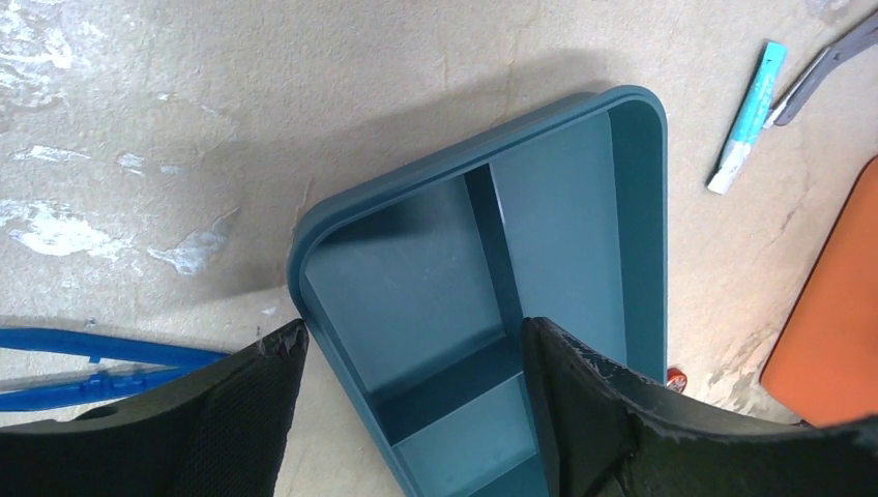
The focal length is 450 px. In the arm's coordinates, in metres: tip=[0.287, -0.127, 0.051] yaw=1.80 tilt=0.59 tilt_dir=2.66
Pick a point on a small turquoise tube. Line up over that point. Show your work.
Small turquoise tube: pixel (757, 100)
Spot straight below the gripper: (385, 278)
Gap right in the image ≈ 0.197 m
Gap up in the image ≈ 0.067 m
Image right, in the arm's axes = (cos(yaw), sin(yaw)) = (cos(1.80), sin(1.80)) = (-0.227, 0.974)
Image up, in the arm's axes = (-sin(yaw), cos(yaw)) = (-0.974, -0.227)
Move = gap right × image right + gap up × image up = 0.197 × (-0.227, 0.974) + 0.067 × (-0.974, -0.227) = (-0.110, 0.177) m
Goal = tip + move = (0.287, -0.127) + (-0.110, 0.177) = (0.177, 0.050) m
Length of the move = √((-0.110)² + 0.177²) = 0.208 m
Lined up before the move (within 0.02 m)? 0.208 ≥ 0.02, so no
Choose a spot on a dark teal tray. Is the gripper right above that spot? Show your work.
Dark teal tray: pixel (410, 233)
Spot straight below the gripper: (385, 278)
Gap right in the image ≈ 0.011 m
Gap up in the image ≈ 0.018 m
Image right, in the arm's axes = (cos(yaw), sin(yaw)) = (cos(1.80), sin(1.80)) = (-0.227, 0.974)
Image up, in the arm's axes = (-sin(yaw), cos(yaw)) = (-0.974, -0.227)
Move = gap right × image right + gap up × image up = 0.011 × (-0.227, 0.974) + 0.018 × (-0.974, -0.227) = (-0.020, 0.007) m
Goal = tip + move = (0.287, -0.127) + (-0.020, 0.007) = (0.267, -0.120) m
Length of the move = √((-0.020)² + 0.007²) = 0.021 m
Lined up (within 0.02 m)? 0.021 ≥ 0.02, so no
